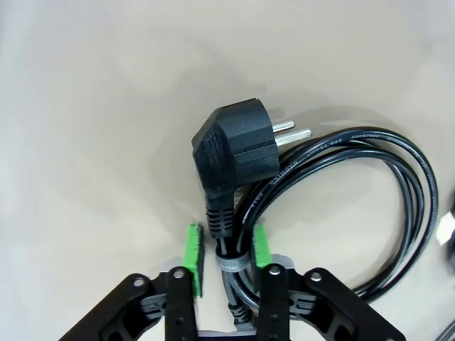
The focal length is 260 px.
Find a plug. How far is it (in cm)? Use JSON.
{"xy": [236, 145], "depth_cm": 10.1}
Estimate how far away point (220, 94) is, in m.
0.12
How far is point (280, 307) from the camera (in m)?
0.08
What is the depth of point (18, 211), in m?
0.14
